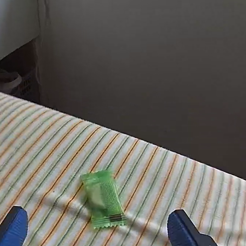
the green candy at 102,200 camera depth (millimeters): 161
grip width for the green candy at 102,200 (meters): 0.025
